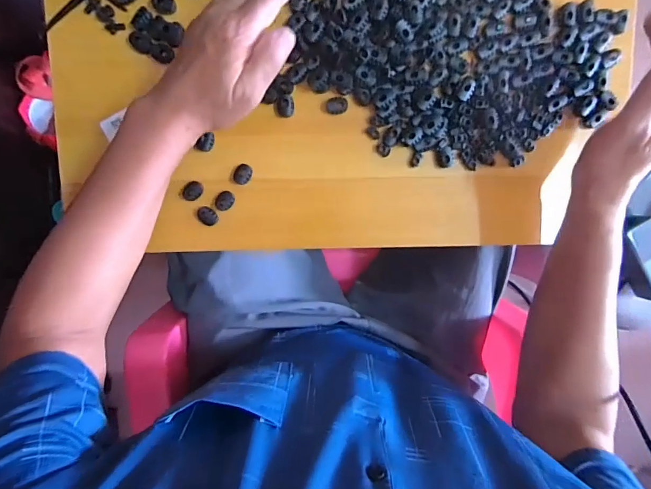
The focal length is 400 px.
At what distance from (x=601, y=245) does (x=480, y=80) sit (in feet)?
0.641

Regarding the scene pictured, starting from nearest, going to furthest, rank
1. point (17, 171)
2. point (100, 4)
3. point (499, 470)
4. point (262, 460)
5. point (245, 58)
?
1. point (262, 460)
2. point (499, 470)
3. point (245, 58)
4. point (100, 4)
5. point (17, 171)

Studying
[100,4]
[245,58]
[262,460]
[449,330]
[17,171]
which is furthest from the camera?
[17,171]

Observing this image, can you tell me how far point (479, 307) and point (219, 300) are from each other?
32.9 cm

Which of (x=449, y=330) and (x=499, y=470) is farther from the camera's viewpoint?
(x=449, y=330)

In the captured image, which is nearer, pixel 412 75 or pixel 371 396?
pixel 371 396

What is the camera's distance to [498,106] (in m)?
0.417

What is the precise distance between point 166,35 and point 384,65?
0.710 ft

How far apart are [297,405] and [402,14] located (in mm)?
374

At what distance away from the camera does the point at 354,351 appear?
16.69 inches

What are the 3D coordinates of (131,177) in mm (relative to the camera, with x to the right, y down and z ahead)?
(-156, -54, 324)

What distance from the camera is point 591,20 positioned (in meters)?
0.411

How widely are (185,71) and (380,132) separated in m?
0.198

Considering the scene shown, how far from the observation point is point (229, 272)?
474 mm

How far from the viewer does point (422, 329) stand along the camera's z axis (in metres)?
0.517

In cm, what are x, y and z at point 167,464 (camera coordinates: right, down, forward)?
(-9.8, 13.7, 24.9)

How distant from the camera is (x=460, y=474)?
10.92 inches

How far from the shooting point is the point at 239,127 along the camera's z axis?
0.434 metres

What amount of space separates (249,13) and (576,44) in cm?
33.3

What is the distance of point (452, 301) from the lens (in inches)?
20.20

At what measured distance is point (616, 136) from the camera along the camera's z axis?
32.0 centimetres

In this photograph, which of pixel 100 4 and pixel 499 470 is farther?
pixel 100 4

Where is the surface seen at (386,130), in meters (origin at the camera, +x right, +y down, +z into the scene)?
(0.064, -0.118, 0.420)
